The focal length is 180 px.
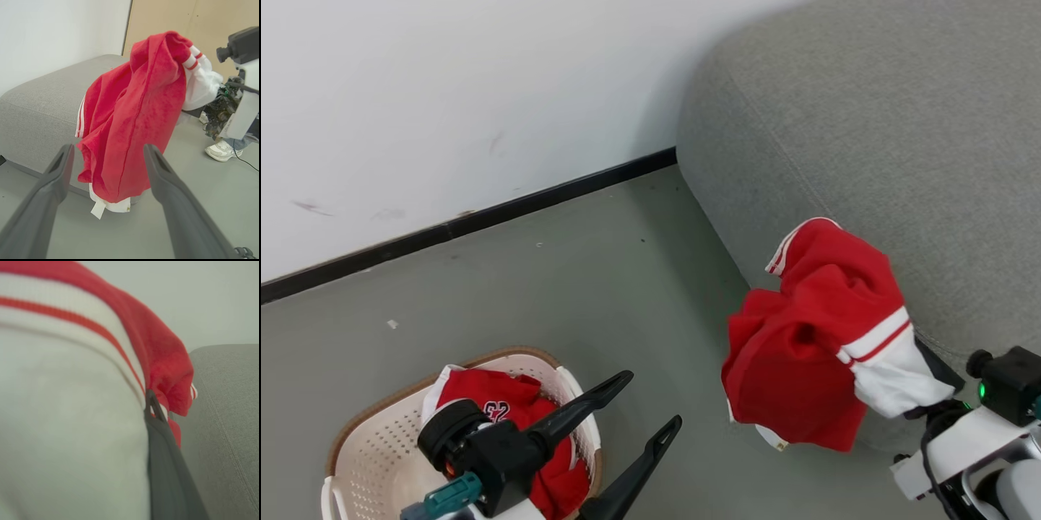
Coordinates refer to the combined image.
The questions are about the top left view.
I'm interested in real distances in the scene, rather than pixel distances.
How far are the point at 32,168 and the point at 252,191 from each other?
3.171 ft

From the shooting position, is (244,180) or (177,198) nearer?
(177,198)

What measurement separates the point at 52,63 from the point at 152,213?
2.498 ft

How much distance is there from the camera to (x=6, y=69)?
21.94 inches

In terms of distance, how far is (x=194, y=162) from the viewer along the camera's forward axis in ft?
3.202

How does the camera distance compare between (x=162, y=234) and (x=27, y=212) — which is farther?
(x=162, y=234)

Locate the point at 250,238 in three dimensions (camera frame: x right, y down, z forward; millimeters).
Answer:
(437, 398, 671)

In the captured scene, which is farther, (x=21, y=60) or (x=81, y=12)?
(x=81, y=12)

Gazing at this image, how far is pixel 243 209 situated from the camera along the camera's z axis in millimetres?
780

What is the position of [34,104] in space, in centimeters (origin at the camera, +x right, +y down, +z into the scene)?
(-27.7, -7.2, 48.9)

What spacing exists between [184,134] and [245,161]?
1.206 ft

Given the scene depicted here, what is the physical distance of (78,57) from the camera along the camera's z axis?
0.983 meters

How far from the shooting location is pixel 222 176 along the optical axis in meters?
0.923

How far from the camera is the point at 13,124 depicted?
499 millimetres

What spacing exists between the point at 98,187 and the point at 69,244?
39.3 cm

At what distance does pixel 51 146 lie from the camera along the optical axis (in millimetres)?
495

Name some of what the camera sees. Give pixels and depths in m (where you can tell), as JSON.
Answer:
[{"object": "seat", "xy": [44, 100], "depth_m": 0.500}, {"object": "wooden panel", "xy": [224, 21], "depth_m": 1.512}, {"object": "hanging clothing", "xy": [134, 118]}]

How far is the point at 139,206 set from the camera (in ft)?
2.246
